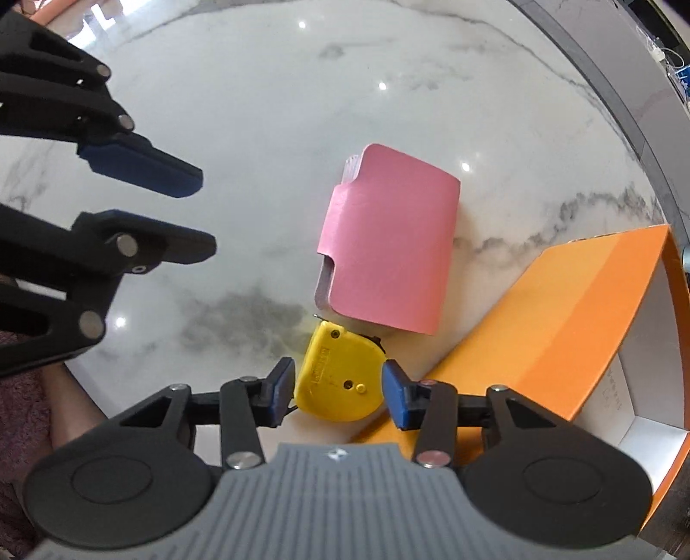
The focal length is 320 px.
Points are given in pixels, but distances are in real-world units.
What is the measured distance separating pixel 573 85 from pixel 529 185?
0.19m

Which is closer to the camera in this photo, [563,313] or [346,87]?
[563,313]

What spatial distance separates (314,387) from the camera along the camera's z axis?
0.500ft

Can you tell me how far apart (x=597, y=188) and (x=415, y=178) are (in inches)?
8.70

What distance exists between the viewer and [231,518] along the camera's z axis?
0.04 metres

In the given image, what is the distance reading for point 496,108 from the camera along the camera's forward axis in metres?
0.21

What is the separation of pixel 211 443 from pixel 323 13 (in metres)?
0.33

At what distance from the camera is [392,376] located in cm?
11.8

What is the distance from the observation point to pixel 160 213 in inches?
6.89

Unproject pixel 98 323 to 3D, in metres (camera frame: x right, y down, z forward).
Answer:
(-0.059, 0.008, 0.063)

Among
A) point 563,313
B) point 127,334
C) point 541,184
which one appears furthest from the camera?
point 541,184

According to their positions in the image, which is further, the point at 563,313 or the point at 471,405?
the point at 563,313

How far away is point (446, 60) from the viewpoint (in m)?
0.21

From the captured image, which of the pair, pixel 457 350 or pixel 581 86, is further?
pixel 581 86

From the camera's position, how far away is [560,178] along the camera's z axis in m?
0.22

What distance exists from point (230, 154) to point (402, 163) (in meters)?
0.11

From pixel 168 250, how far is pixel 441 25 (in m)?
0.30

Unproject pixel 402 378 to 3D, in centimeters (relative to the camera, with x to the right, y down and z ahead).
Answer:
(2.3, 3.2, 11.3)

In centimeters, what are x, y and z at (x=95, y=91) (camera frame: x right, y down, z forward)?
(-8.7, -7.1, 7.4)

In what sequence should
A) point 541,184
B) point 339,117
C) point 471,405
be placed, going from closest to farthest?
point 471,405 < point 339,117 < point 541,184

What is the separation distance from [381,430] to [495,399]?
95 millimetres

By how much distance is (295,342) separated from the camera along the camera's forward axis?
18.7 centimetres

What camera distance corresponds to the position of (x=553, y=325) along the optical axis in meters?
0.13
